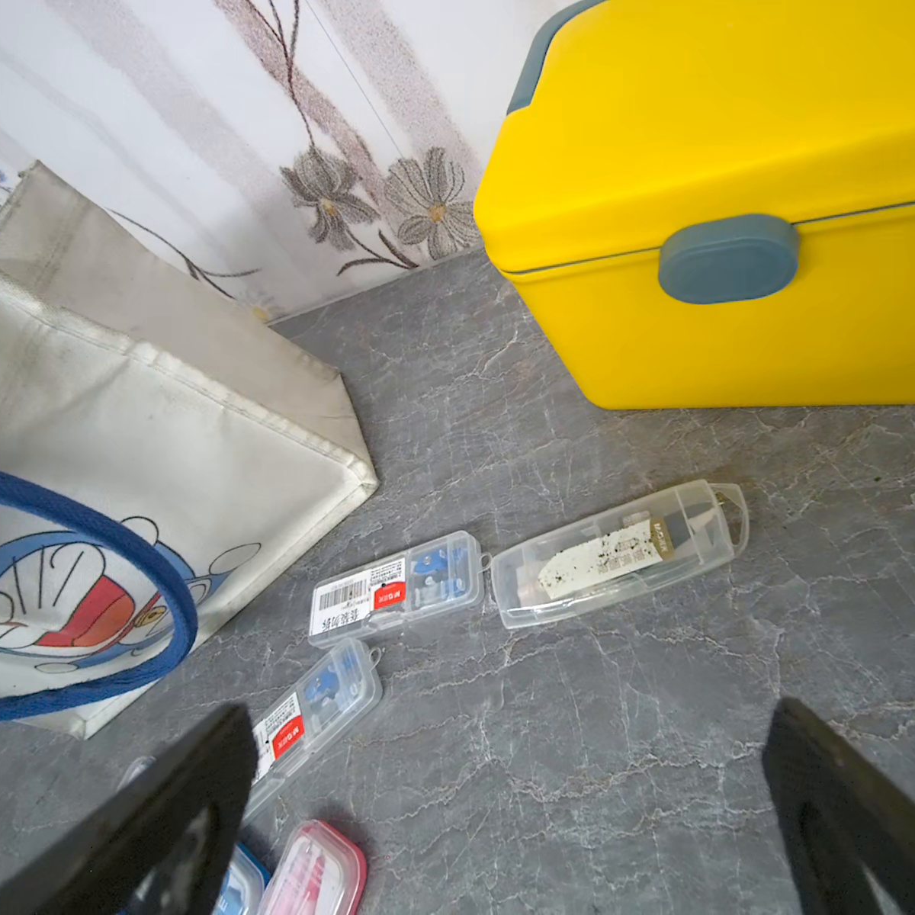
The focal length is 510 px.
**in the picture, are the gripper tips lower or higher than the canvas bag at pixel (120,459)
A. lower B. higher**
A

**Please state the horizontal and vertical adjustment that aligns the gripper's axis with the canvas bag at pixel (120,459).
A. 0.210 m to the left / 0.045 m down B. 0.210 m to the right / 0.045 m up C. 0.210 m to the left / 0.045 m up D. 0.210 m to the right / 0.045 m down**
A

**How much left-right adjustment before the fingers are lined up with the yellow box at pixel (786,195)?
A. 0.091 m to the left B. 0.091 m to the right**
B

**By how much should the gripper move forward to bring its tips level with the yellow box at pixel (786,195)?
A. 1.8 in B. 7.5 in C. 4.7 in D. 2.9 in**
C

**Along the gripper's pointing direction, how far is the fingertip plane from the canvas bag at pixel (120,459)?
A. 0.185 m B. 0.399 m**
A

